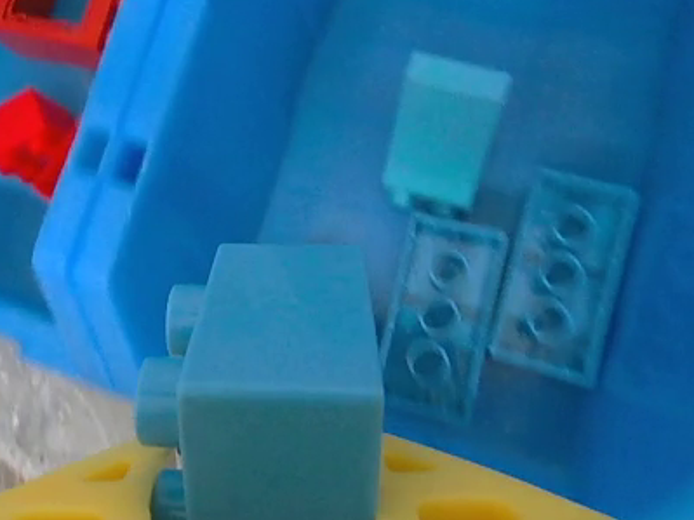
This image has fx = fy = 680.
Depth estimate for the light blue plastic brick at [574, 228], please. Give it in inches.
Approximately 9.0 inches.

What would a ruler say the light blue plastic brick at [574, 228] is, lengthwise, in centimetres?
Maybe 6.6 centimetres.

